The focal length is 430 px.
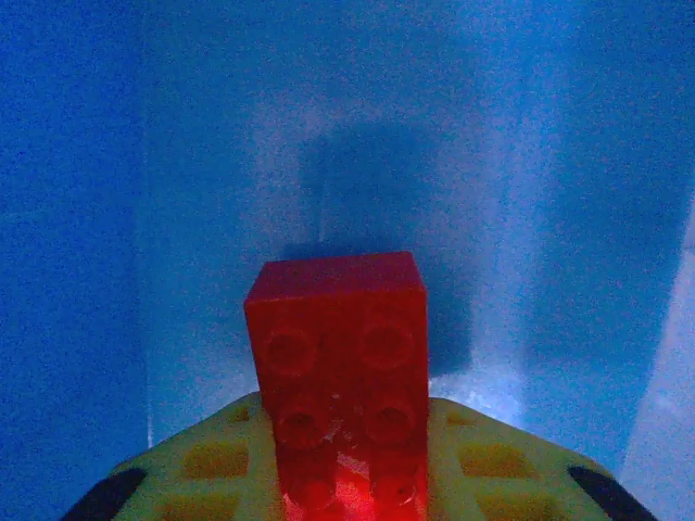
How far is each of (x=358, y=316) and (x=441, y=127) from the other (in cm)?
4.7

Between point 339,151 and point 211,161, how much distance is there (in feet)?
0.10

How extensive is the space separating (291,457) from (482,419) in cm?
3.5

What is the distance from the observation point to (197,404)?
0.11 m

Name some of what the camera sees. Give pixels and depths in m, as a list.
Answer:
- red brick (338, 359): 0.078 m

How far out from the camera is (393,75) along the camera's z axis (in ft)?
0.30

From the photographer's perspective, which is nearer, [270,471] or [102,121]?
[270,471]

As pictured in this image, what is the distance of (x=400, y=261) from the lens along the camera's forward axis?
8.8 centimetres

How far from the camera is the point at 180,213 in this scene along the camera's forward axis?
0.10m

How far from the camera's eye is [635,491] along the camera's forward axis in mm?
110

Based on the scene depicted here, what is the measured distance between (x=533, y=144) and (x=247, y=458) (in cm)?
8.5

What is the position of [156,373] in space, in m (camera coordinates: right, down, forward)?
(-0.049, 0.028, 0.108)

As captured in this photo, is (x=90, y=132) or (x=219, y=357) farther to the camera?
(x=219, y=357)

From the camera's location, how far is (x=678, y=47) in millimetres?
87

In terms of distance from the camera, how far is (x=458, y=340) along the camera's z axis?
0.10 meters

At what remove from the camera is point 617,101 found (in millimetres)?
90

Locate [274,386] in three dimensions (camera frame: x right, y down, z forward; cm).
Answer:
(-1.4, 2.3, 7.9)

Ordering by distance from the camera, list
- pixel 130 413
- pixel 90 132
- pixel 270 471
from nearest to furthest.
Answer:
1. pixel 270 471
2. pixel 90 132
3. pixel 130 413
